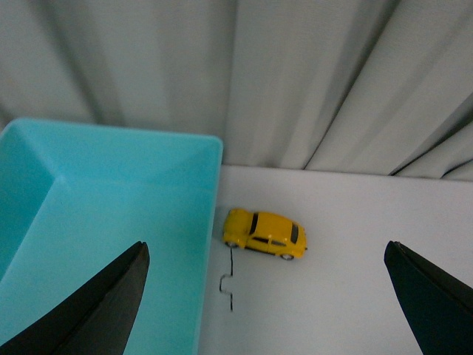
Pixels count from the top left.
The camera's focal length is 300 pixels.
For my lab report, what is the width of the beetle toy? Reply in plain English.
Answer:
About 5.1 cm.
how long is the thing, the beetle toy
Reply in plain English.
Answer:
It's 10.4 cm long.
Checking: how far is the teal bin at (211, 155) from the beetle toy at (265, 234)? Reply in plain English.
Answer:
It's about 11.3 cm.
